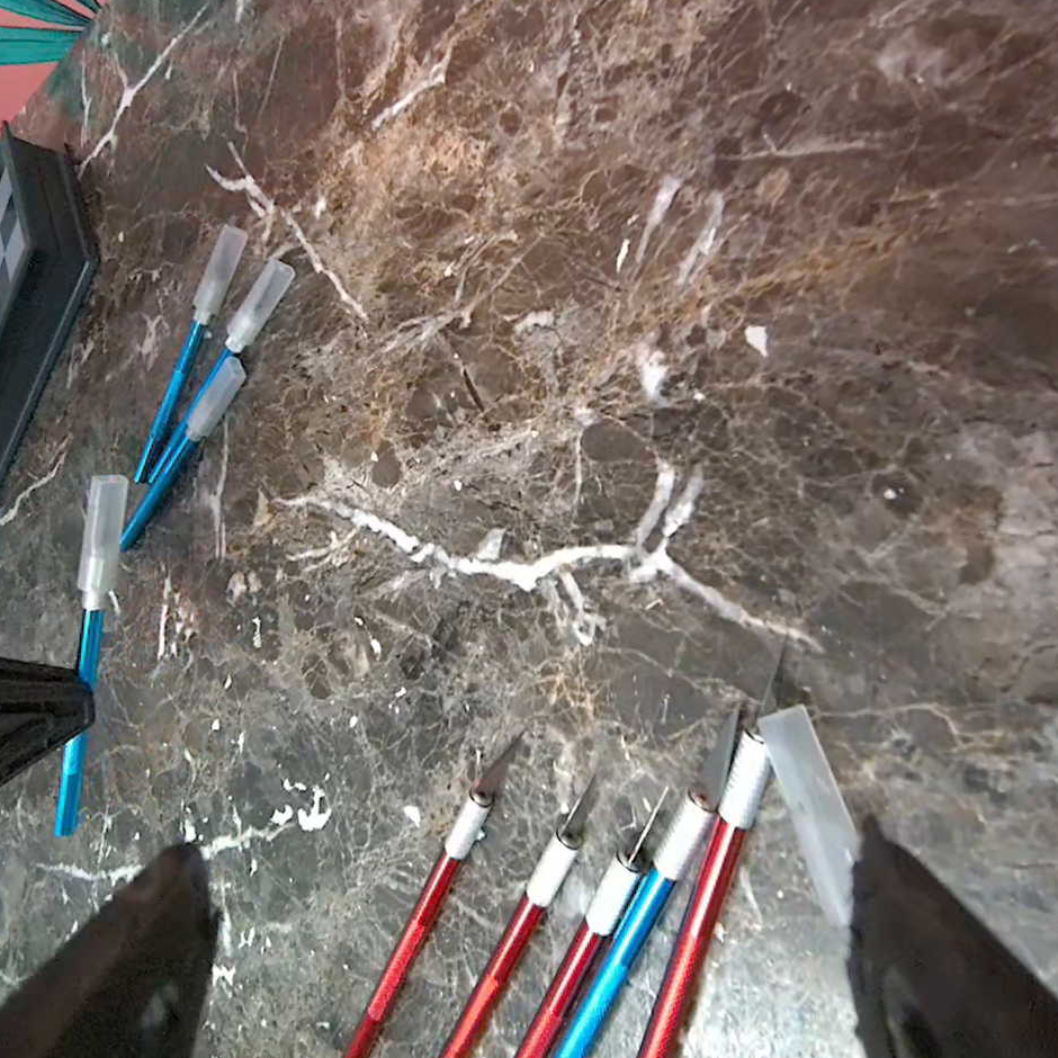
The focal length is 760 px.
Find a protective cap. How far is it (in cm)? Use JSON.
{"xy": [274, 283], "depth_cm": 33.4}
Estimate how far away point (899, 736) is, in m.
0.16
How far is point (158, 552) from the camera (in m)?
0.40
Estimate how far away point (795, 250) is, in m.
0.19
